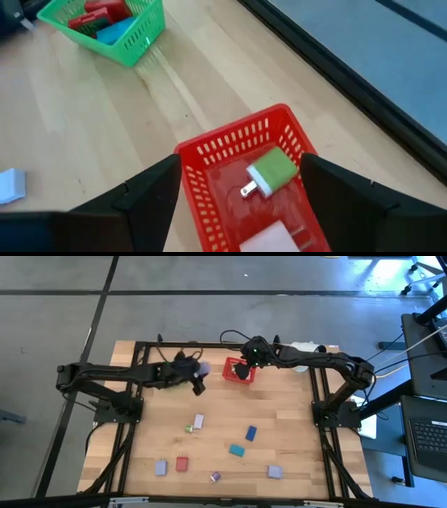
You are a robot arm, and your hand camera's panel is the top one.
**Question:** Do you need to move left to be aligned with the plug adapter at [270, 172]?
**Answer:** No.

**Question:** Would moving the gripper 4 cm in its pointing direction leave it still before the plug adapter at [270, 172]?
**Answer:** Yes.

